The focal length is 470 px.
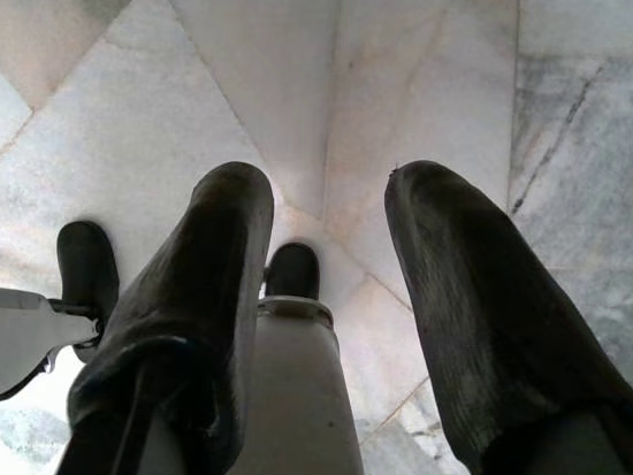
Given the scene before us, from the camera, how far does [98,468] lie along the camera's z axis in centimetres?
6.3

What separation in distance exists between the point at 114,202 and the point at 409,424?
0.516 m

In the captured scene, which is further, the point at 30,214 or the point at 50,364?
the point at 30,214

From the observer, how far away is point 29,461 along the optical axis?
672 mm

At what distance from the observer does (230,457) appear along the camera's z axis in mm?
86

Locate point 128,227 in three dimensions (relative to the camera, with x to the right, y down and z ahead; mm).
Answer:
(-257, -14, 635)

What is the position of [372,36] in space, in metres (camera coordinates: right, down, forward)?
(0.074, -0.267, 0.612)

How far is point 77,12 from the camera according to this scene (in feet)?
2.004

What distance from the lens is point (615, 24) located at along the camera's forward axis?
0.617m

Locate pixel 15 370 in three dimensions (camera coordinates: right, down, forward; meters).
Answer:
(-0.259, 0.115, 0.400)

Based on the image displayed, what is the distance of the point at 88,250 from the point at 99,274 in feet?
0.116

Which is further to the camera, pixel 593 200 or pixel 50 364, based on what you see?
pixel 593 200

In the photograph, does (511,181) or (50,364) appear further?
(511,181)

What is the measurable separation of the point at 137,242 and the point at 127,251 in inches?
0.77

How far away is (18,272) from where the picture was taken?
2.105 ft

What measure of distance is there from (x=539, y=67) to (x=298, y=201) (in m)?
0.373

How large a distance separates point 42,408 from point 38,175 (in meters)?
0.330

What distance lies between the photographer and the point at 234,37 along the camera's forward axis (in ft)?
2.008

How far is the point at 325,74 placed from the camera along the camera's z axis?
2.022 feet

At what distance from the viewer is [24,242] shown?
2.093ft

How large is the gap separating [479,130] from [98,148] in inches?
20.31
